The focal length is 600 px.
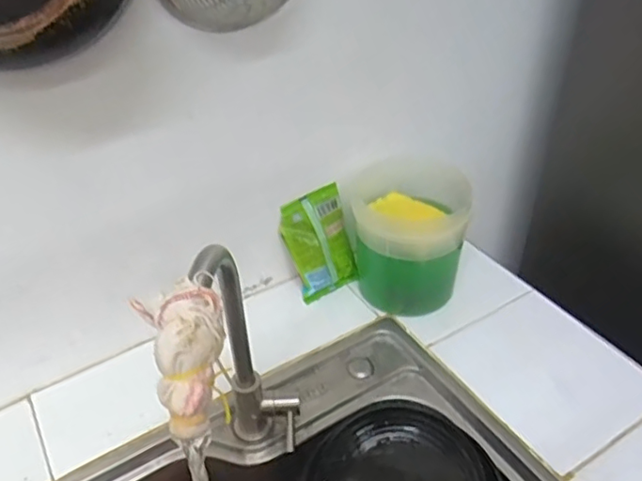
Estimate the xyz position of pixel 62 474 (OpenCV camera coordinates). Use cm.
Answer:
(-26.0, 23.6, 59.8)

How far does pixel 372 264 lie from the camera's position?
749 millimetres

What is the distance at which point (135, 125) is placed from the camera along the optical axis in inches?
23.37

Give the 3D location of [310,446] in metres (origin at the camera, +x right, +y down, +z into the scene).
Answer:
(-0.011, 0.222, 0.641)

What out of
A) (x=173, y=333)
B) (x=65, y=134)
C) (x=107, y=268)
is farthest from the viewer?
(x=107, y=268)

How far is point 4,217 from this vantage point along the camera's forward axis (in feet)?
1.886

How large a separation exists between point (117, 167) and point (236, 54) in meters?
0.168

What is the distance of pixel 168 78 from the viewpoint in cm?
57.9

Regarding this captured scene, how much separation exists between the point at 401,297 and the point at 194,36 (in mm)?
389

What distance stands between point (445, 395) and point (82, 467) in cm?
38.9

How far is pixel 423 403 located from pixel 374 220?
212mm

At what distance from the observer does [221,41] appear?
0.579 meters

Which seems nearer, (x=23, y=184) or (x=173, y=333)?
(x=173, y=333)

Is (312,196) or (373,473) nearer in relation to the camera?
(373,473)

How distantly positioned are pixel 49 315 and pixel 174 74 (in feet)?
0.952

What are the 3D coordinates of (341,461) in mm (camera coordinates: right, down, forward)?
(20, 214, 577)

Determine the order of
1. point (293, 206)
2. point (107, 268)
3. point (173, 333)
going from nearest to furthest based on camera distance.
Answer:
point (173, 333) < point (107, 268) < point (293, 206)

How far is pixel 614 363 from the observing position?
2.274ft

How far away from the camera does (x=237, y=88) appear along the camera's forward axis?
0.732 meters

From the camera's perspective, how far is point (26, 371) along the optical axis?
652 millimetres

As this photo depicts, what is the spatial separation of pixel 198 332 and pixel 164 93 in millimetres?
309

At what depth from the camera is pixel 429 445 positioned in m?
0.572

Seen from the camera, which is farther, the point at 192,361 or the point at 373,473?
the point at 373,473
